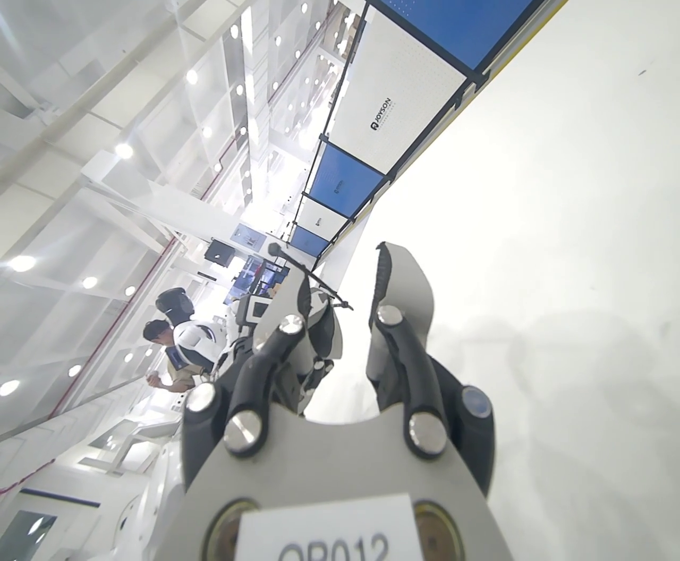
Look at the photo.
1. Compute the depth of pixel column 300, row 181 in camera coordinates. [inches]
About 283.8 in.
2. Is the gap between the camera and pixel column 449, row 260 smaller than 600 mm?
Yes.
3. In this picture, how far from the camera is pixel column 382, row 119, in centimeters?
About 242.8 cm.
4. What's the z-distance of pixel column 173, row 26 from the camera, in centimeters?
About 473.7 cm.
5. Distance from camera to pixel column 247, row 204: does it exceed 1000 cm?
No.
